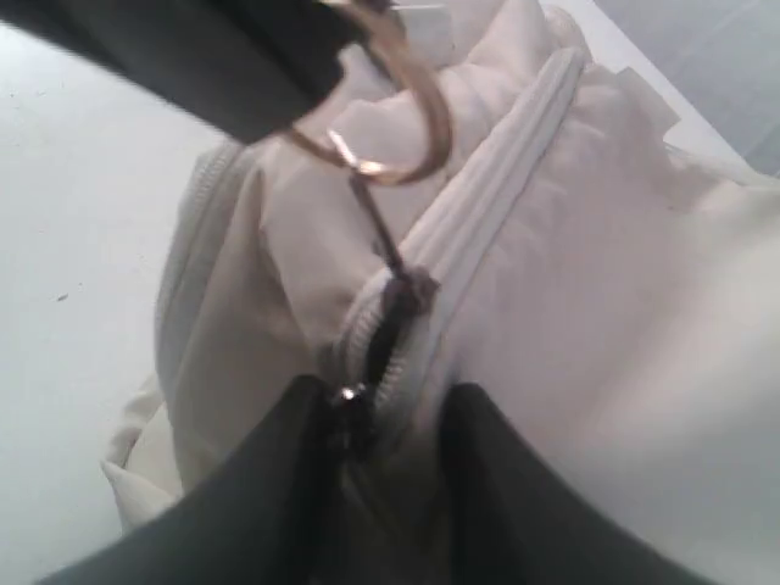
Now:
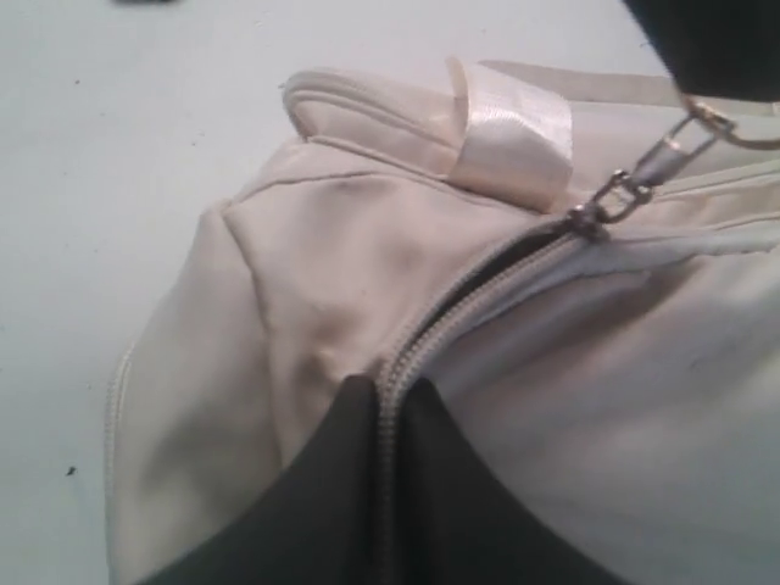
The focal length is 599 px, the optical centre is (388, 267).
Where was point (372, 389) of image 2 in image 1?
on the gripper
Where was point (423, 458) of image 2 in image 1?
on the gripper
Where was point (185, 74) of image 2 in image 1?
out of view
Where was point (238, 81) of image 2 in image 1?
out of view
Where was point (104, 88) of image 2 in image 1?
out of view
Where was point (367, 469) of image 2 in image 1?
on the gripper
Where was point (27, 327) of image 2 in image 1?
out of view
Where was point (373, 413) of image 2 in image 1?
on the gripper
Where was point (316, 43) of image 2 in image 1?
[79, 259]
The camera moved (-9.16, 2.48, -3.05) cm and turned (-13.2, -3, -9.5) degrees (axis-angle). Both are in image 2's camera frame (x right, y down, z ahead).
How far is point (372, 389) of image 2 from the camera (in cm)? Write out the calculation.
Match in image 1: it moves with the camera, so can't triangulate
Estimated depth ≈ 11.0 cm
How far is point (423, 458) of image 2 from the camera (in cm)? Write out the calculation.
Match in image 1: it moves with the camera, so can't triangulate
Estimated depth ≈ 8.7 cm
